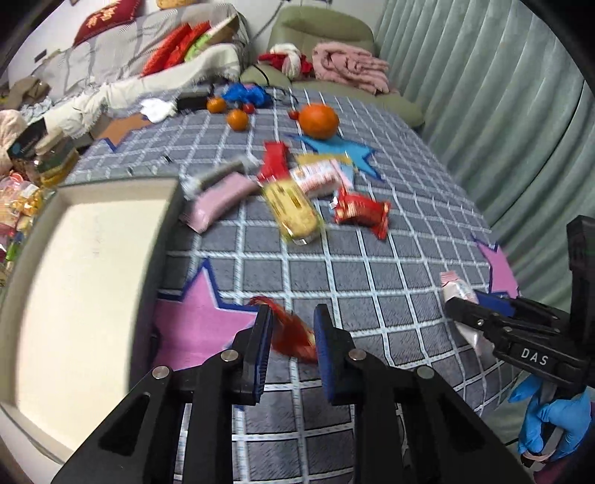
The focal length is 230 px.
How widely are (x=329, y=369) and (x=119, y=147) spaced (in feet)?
1.404

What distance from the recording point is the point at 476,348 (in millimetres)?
128

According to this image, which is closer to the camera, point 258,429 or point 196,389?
point 196,389

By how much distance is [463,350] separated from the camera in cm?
18.2

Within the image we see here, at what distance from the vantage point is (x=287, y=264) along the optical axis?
0.209 meters

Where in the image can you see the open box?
[89,268]

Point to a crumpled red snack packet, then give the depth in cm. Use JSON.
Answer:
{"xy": [293, 337], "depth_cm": 15.4}

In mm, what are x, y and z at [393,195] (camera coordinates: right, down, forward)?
(149, -86, 305)

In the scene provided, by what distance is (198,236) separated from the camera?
208 mm

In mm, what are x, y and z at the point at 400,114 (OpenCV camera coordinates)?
(556, -715, 916)

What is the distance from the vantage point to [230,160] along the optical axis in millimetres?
284

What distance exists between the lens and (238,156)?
0.958 ft

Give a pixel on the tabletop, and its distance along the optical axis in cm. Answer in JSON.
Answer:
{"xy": [372, 282], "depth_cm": 21.4}

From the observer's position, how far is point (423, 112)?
0.958 metres

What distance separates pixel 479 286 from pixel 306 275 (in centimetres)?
25.9

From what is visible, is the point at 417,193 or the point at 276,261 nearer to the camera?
the point at 276,261

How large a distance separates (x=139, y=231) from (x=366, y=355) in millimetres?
227

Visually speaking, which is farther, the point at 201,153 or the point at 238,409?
the point at 201,153

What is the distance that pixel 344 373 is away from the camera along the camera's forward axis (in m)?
0.071

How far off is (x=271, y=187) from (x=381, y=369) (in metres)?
0.215
